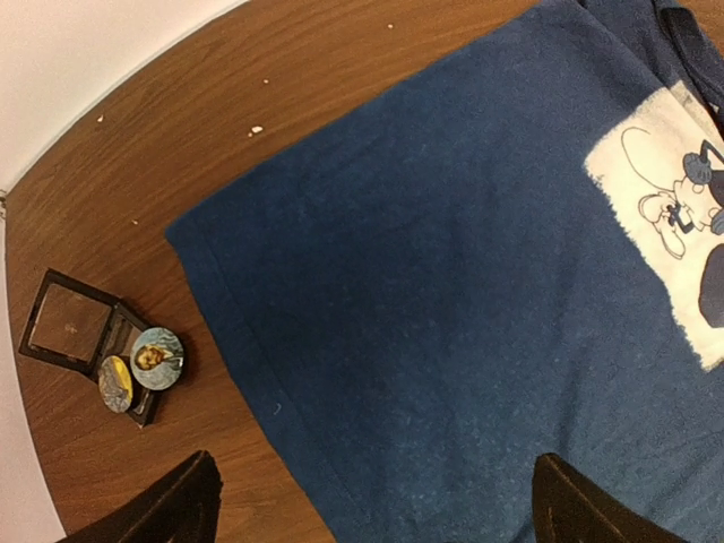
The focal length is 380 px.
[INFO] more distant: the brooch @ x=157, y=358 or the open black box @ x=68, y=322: open black box
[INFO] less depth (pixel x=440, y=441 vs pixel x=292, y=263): pixel x=440, y=441
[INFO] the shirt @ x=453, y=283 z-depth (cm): 22.1
